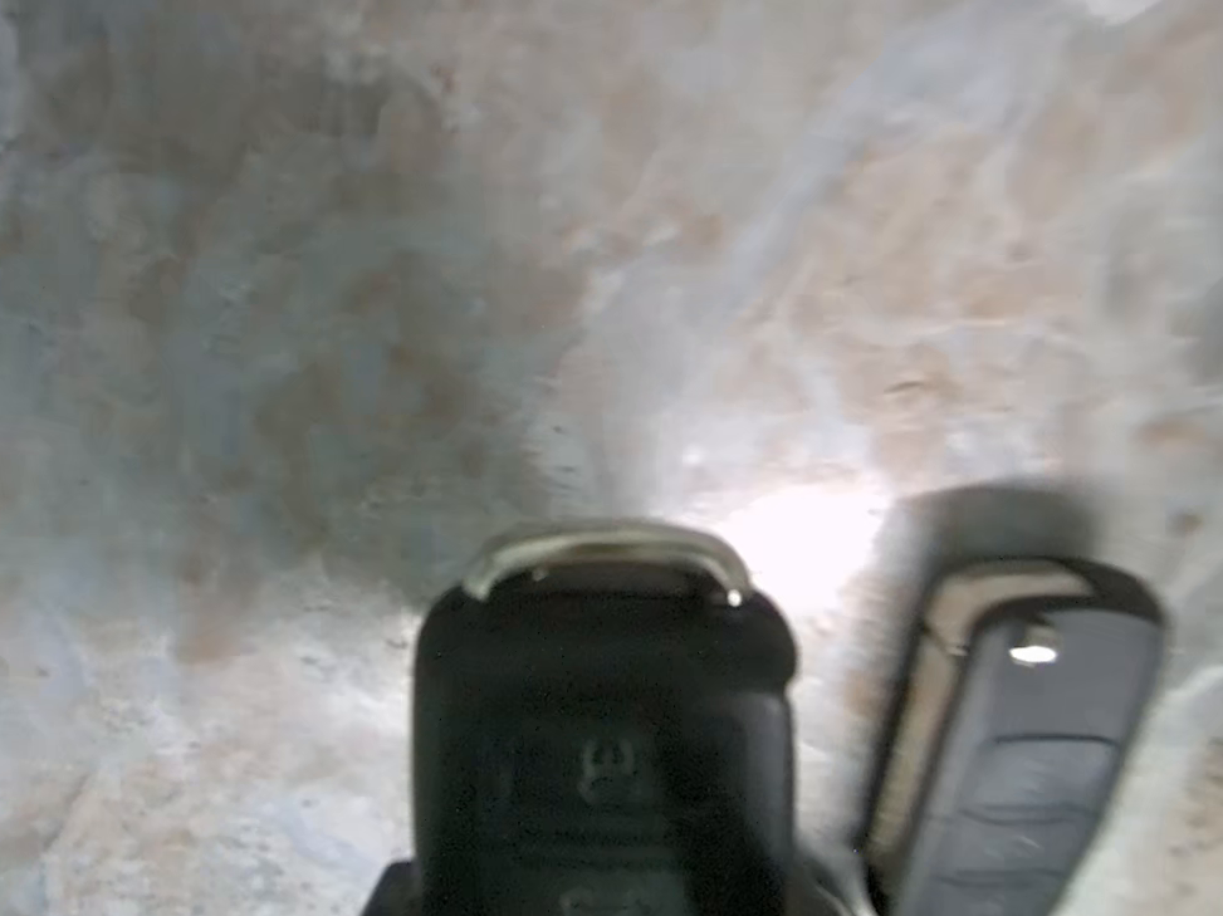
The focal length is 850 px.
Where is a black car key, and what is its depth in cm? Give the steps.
Position in the image: (606, 659)
Endpoints: (416, 836), (791, 840)
Size in pixels = √((791 - 416)² + (840 - 836)²) = 375 px
True size ≈ 3.3 cm
Distance = focal length × true size / size in pixels = 850 × 3.3 / 375 = 7.5 cm
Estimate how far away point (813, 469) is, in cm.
11.0
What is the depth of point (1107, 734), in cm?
11.6
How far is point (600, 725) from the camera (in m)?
0.072
